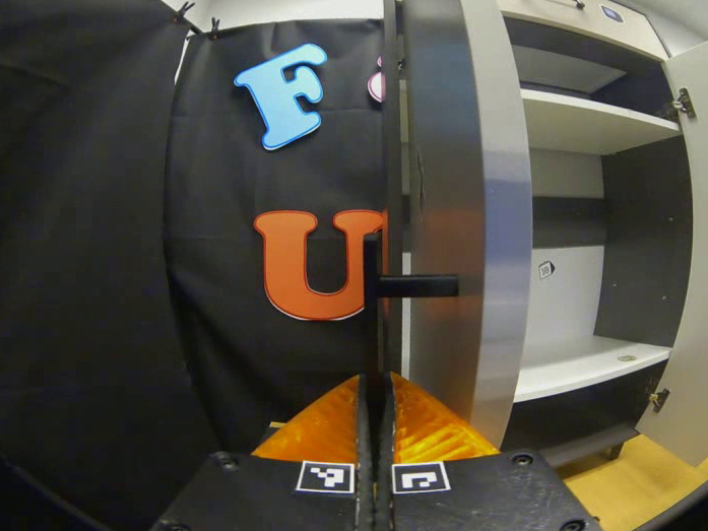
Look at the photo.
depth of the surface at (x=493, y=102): 9.2 centimetres.
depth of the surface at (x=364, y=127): 69.7 centimetres.
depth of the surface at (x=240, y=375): 78.5 centimetres.
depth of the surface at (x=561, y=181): 50.7 centimetres.
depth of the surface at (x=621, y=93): 35.5 centimetres.
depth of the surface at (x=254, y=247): 74.3 centimetres.
